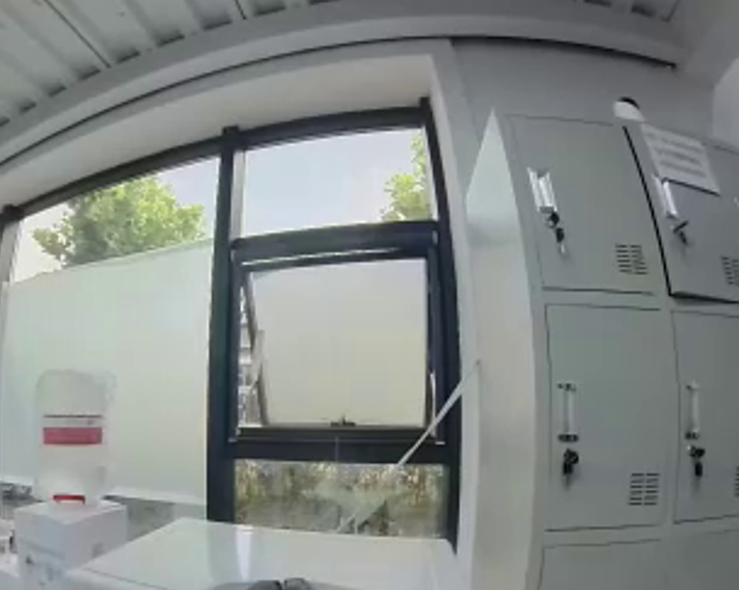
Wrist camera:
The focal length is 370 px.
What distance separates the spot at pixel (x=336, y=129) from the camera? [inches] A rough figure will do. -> 73in
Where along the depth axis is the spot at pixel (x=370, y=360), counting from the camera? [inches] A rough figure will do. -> 62in
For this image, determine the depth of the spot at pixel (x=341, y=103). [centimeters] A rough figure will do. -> 181cm
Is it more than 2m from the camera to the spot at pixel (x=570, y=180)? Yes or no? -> no
